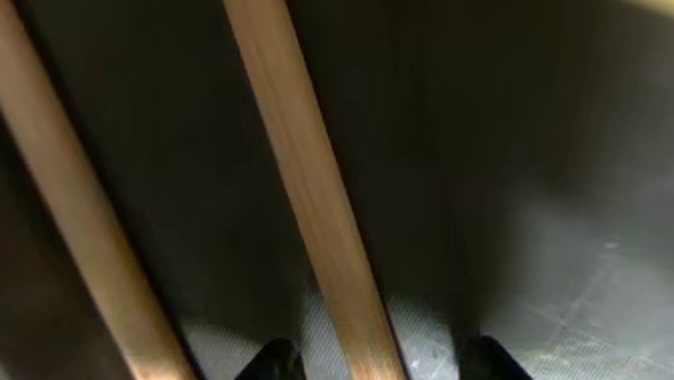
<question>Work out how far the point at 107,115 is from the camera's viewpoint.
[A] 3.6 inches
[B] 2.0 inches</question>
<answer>A</answer>
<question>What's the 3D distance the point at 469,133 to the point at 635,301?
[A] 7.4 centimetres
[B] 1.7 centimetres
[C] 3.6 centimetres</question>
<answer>C</answer>
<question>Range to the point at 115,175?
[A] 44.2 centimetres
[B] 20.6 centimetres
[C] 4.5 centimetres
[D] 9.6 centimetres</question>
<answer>D</answer>
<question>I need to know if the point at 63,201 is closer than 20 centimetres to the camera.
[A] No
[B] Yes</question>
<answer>B</answer>
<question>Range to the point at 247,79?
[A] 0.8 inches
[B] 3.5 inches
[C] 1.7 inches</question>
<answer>B</answer>
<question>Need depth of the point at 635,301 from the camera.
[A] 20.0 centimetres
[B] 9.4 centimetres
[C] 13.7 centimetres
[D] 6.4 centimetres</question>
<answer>B</answer>
